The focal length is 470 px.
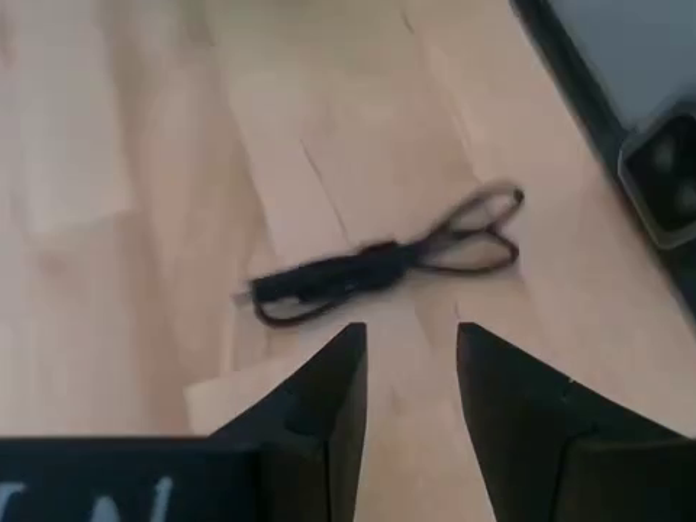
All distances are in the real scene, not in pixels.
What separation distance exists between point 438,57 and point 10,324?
22.4cm

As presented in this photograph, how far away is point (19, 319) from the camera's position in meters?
0.191

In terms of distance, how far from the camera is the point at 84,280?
0.643 ft

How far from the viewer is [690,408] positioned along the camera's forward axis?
0.174 metres

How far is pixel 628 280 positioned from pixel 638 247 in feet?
0.056

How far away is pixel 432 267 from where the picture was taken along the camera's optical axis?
0.193m

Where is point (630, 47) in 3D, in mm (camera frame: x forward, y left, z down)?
(237, -147, -112)

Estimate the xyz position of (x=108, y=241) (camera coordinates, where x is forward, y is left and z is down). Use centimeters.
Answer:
(20.2, 10.1, -0.8)

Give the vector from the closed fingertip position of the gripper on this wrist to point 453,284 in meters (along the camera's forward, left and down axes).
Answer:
(0.084, -0.028, -0.010)

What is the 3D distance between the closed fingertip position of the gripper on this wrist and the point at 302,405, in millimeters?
48

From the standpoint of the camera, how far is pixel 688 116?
162 mm

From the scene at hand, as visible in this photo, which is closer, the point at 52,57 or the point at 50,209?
the point at 50,209

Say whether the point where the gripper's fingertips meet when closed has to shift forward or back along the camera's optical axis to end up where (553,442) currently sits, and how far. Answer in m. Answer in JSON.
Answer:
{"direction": "back", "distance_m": 0.048}

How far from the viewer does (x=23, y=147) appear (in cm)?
21.9

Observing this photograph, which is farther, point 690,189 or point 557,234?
point 557,234

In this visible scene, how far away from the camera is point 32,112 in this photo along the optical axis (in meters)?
0.225

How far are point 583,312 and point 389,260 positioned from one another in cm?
8.4

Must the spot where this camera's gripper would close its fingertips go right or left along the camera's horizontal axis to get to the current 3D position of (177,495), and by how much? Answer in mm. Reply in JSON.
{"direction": "left", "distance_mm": 29}

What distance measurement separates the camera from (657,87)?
8.97 inches

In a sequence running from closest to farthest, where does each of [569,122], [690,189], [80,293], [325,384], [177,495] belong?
[177,495] → [325,384] → [690,189] → [80,293] → [569,122]

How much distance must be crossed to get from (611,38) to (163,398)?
27.4 cm

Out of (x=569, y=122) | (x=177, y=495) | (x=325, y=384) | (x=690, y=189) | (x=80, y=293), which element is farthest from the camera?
(x=569, y=122)

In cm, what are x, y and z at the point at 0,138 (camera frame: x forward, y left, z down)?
(22.1, 15.8, -5.6)

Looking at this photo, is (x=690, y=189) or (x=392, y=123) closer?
(x=690, y=189)

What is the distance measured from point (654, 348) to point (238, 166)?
19.3 cm

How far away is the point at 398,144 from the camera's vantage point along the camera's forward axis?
0.217 metres

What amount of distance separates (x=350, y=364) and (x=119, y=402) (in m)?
0.135
